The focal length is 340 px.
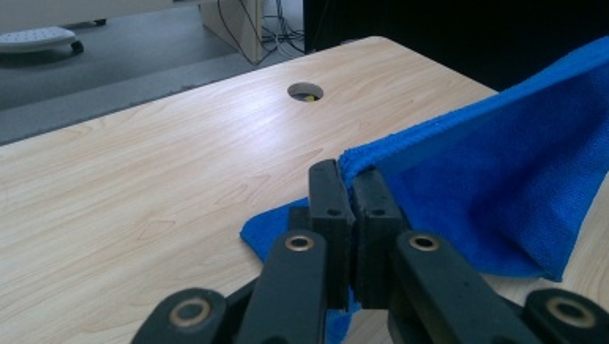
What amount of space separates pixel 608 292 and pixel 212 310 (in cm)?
35.8

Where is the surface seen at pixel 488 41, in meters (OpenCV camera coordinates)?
(0.611, -0.434, 1.124)

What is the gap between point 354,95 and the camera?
1.548 feet

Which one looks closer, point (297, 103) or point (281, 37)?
point (297, 103)

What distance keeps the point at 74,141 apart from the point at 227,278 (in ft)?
0.774

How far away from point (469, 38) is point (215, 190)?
1.168 metres

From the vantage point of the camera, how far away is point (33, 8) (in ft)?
3.700

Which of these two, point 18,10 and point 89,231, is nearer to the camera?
point 89,231

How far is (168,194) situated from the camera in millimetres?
317

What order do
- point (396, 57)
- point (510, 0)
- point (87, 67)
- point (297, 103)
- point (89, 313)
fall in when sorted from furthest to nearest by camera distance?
1. point (87, 67)
2. point (510, 0)
3. point (396, 57)
4. point (297, 103)
5. point (89, 313)

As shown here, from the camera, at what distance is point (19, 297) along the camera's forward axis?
0.785 feet

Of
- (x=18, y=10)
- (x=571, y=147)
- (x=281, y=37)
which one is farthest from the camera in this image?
(x=281, y=37)

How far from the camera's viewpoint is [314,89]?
0.475 metres

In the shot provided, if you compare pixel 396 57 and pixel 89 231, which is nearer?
pixel 89 231

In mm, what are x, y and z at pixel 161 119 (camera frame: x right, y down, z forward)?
(-166, -62, 397)

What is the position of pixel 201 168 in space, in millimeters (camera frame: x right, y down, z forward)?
(-104, -4, 345)

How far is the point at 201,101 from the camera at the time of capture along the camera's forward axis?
43.0cm

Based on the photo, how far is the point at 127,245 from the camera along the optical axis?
0.904 ft

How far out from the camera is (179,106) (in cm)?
41.9

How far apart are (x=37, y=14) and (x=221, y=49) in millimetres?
820

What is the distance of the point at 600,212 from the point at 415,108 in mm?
230

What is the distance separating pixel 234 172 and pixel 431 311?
304 mm

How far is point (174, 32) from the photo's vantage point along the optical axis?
6.255 ft
